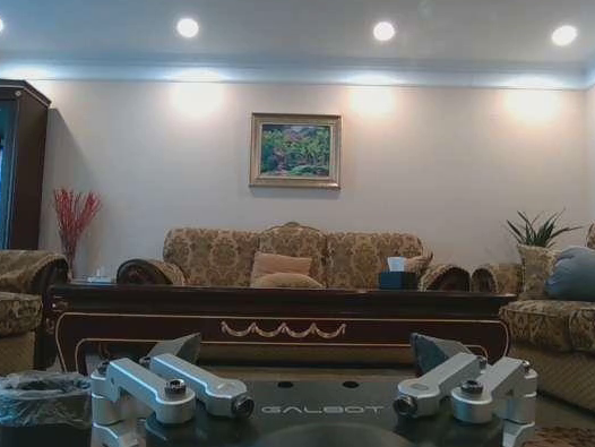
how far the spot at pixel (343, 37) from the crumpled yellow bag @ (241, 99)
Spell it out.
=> no crumpled yellow bag in this image
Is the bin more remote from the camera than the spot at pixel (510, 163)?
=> no
